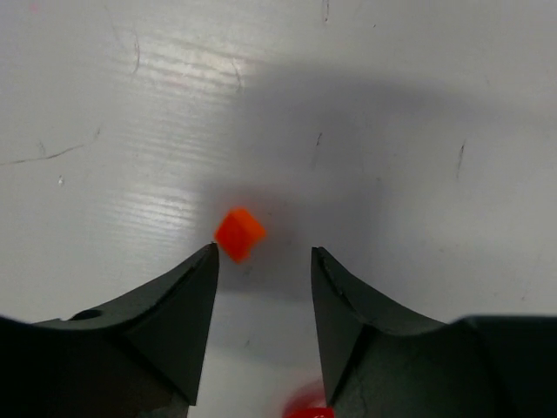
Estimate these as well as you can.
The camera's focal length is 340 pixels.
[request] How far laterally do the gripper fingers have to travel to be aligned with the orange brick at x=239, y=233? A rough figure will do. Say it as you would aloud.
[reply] One centimetre left
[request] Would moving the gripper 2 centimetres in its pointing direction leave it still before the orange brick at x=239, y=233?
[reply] No
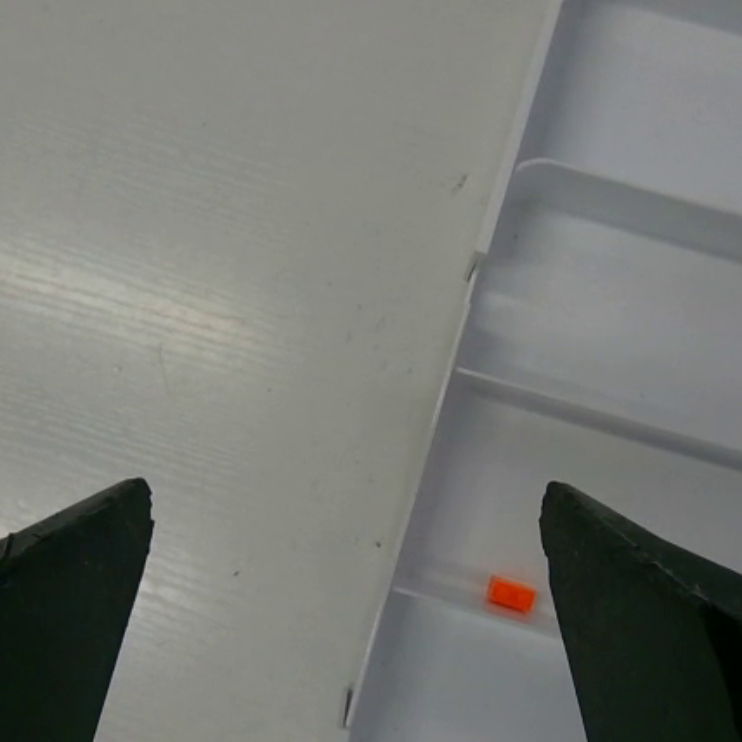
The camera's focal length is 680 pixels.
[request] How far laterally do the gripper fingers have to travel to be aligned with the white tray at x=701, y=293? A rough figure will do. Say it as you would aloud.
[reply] Fourteen centimetres right
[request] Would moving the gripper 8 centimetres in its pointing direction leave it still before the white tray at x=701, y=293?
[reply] Yes
